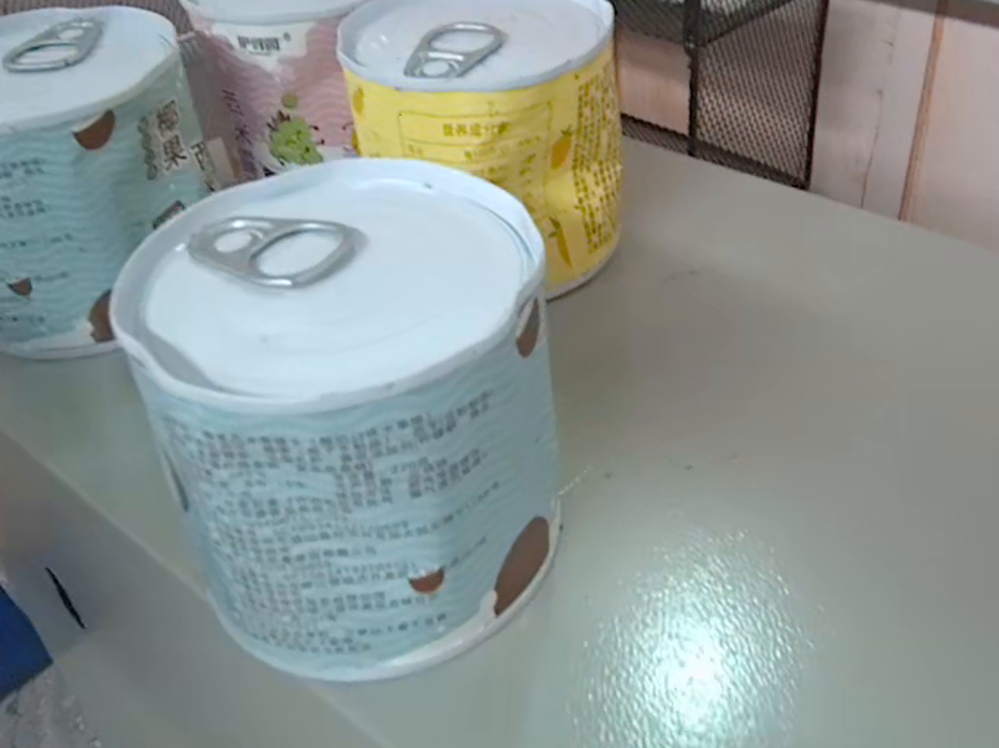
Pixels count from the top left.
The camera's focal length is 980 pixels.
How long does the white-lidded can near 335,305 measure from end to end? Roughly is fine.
95 mm
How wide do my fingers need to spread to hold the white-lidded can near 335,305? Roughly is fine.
66 mm
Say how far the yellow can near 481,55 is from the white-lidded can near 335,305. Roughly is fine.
107 mm
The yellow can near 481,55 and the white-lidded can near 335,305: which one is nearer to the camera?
the white-lidded can
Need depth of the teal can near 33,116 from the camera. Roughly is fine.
227 mm
